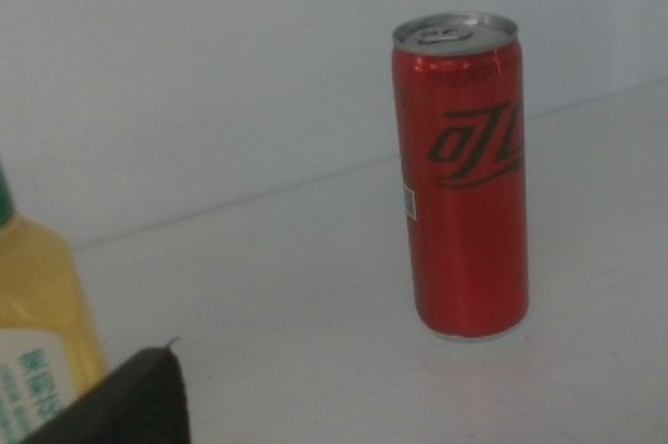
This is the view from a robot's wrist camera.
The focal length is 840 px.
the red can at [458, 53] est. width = 5 cm
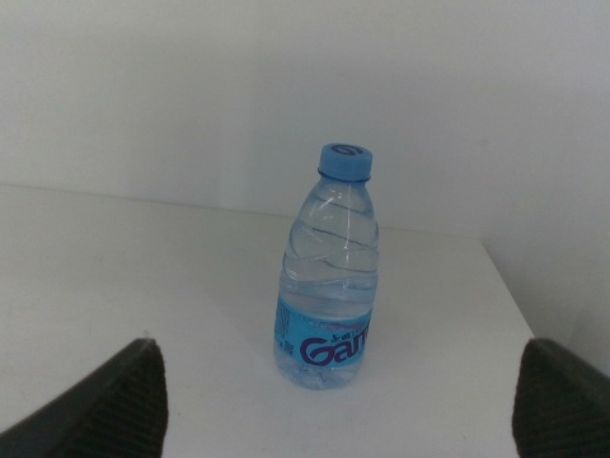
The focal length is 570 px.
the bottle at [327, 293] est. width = 6 cm
